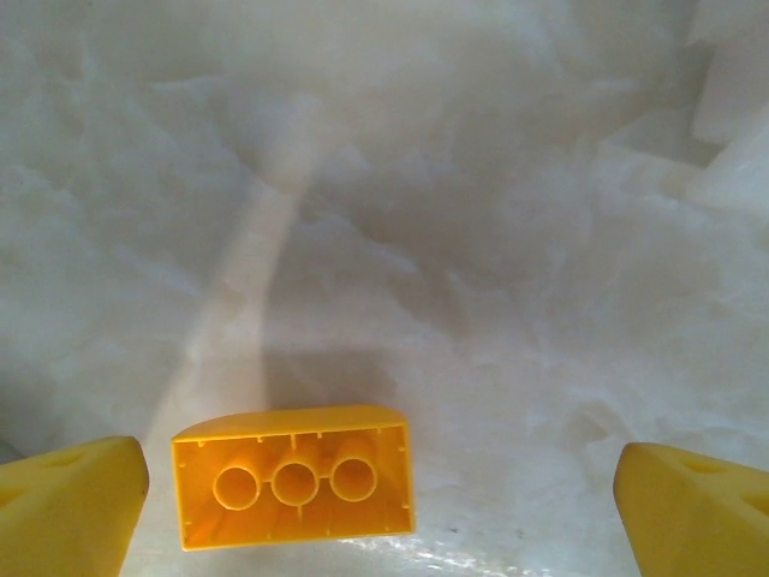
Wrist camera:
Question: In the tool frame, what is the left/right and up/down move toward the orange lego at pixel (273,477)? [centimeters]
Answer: 2.9 cm left; 2.9 cm down

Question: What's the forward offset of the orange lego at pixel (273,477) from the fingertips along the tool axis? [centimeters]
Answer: 2.3 cm

